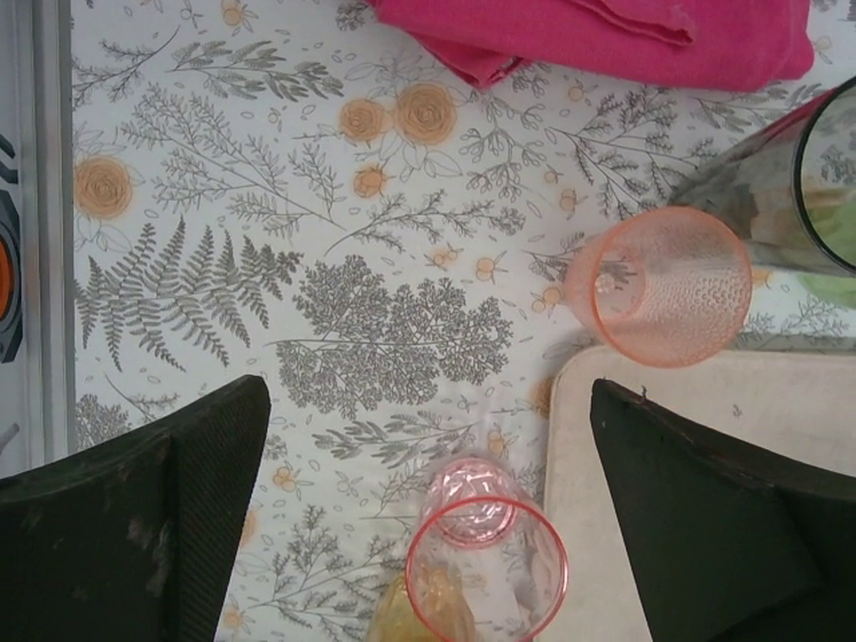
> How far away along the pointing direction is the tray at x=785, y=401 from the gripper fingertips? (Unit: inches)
4.1 in.
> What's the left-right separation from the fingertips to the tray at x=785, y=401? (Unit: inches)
Right 9.4 in.
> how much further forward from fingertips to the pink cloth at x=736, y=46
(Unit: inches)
9.5 in.
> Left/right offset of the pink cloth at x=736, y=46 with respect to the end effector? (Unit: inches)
Right 7.1 in.
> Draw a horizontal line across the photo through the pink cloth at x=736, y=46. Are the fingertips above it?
No.
